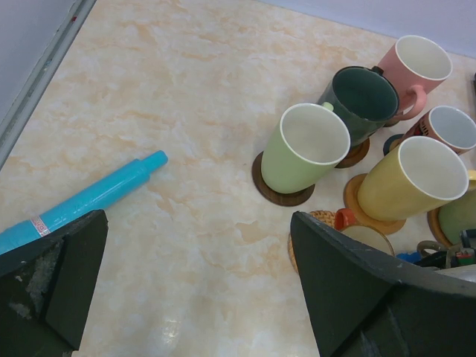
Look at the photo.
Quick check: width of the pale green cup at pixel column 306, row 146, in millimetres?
Approx. 75 mm.
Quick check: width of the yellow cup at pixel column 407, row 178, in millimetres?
Approx. 79 mm.
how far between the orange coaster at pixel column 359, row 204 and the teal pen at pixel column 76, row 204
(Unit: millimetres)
Approx. 362 mm.
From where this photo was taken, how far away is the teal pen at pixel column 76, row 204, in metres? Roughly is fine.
Approx. 0.36 m.
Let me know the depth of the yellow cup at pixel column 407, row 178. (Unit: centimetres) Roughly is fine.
Approx. 34 cm.
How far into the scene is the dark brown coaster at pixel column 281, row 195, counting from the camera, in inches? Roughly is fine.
Approx. 17 in.
